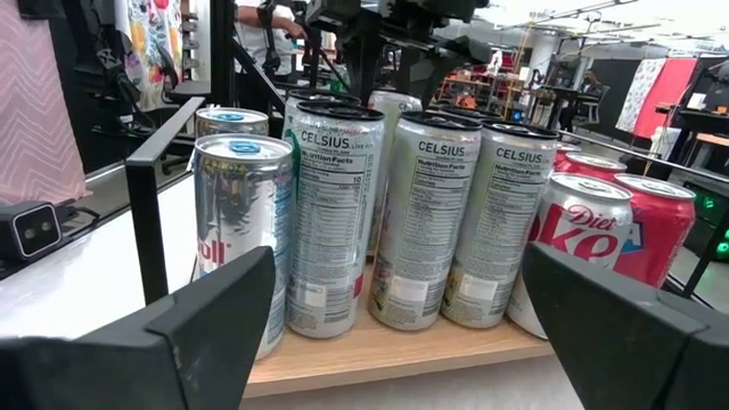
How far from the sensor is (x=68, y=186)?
2.39m

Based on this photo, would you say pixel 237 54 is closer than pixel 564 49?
Yes

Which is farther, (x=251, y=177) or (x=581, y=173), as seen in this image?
(x=581, y=173)

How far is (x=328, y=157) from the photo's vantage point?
0.21m

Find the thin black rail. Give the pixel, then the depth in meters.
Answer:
(145, 216), 0.168 meters

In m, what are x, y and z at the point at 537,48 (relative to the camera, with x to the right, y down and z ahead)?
(1.838, -1.646, 3.840)

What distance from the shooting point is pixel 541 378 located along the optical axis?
29.7 cm

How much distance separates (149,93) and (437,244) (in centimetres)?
318.3

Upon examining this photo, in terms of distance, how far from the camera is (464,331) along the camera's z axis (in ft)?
0.91

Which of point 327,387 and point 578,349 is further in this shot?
point 327,387

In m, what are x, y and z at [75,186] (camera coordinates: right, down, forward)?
(-1.924, -0.126, 2.448)

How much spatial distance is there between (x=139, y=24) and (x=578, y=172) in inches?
126.31

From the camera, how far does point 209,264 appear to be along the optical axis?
0.21 meters

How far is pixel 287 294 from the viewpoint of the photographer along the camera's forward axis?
0.25 metres

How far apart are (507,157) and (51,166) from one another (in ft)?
9.43

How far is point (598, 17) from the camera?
354.2 centimetres

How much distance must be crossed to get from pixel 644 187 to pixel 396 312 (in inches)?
8.84

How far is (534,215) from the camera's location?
26.9cm
